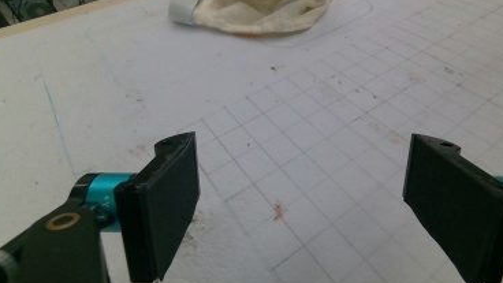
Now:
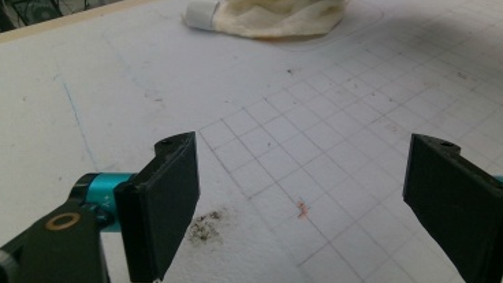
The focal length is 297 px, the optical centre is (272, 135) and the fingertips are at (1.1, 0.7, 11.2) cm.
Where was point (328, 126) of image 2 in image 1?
[309, 125]
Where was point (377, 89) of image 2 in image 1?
[361, 86]
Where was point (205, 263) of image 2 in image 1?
[178, 268]
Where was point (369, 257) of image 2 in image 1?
[344, 261]
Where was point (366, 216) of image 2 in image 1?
[343, 218]
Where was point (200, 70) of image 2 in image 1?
[181, 68]
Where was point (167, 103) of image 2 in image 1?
[148, 103]
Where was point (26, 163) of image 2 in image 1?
[3, 167]
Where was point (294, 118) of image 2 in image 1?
[275, 117]
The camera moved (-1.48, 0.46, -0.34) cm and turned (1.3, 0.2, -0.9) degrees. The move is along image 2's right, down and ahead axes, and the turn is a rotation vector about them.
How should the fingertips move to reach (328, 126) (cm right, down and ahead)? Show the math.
In image 1: (309, 125)
Lens distortion: small
Without the rotation = (309, 125) rotated by (-1.3, -0.2, 0.9) degrees = (308, 132)
Shift in x = 308 - 328 = -20 px
Pixels from centre = 308 - 272 = 36 px
Depth = (focal length * move right - pixels from centre * move ahead) / shift = (297 * (-1.48) - 36 * (-0.34)) / (-20) = (-439.56 - (-12.24)) / (-20) = -427.32 / (-20) = 21.4 cm
Right of the camera = (x - centre x) * depth / focal length = (328 - 272) * 21.4 / 297 = 4.0 cm
Down from the camera = (y - centre y) * depth / focal length = (126 - 135) * 21.4 / 297 = -0.6 cm
Offset = (right, down, depth) - fingertips = (4.0, -0.6, 21.4) - (1.1, 0.7, 11.2) = (2.9, -1.3, 10.2) cm
Between the fingers? no
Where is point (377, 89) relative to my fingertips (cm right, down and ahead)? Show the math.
In image 1: (361, 86)
Lens distortion: small
Without the rotation = (361, 86) rotated by (-1.3, -0.2, 0.9) degrees = (360, 94)
Shift in x = 360 - 377 = -17 px
Pixels from centre = 360 - 272 = 88 px
Depth = (focal length * move right - pixels from centre * move ahead) / shift = (297 * (-1.48) - 88 * (-0.34)) / (-17) = (-439.56 - (-29.92)) / (-17) = -409.64 / (-17) = 24.1 cm
Right of the camera = (x - centre x) * depth / focal length = (377 - 272) * 24.1 / 297 = 8.5 cm
Down from the camera = (y - centre y) * depth / focal length = (89 - 135) * 24.1 / 297 = -3.7 cm
Offset = (right, down, depth) - fingertips = (8.5, -3.7, 24.1) - (1.1, 0.7, 11.2) = (7.4, -4.4, 12.9) cm
Between the fingers? no
